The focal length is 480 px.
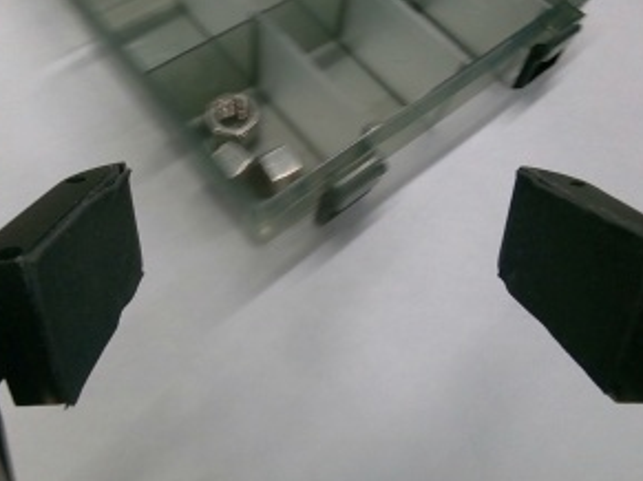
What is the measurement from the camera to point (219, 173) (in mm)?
154

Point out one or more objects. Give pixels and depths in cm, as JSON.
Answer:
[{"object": "hex nut", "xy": [230, 115], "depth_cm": 19.9}, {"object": "black latch", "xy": [348, 193], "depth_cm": 16.6}, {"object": "box", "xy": [345, 73], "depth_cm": 22.2}]

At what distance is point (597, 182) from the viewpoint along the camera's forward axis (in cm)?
21.6

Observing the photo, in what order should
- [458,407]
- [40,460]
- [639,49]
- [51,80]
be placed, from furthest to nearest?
[639,49] > [51,80] > [458,407] > [40,460]

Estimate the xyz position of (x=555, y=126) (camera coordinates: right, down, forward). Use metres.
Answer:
(0.107, -0.052, 0.225)

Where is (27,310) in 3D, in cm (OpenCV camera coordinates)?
(-4.2, 1.0, 6.5)

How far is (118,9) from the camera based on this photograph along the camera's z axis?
217 millimetres

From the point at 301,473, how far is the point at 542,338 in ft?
0.333

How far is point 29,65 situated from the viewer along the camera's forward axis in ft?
0.661

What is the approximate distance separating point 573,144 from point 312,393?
161 mm

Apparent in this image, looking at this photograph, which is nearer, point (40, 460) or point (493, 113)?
point (40, 460)

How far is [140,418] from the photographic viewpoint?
154mm

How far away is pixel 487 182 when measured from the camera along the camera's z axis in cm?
20.8

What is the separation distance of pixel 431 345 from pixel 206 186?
10.6 cm

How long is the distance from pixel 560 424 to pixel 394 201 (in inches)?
3.95

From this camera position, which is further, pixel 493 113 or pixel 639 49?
pixel 639 49

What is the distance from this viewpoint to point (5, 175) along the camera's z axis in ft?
0.591

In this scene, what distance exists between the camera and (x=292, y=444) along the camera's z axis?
0.158m
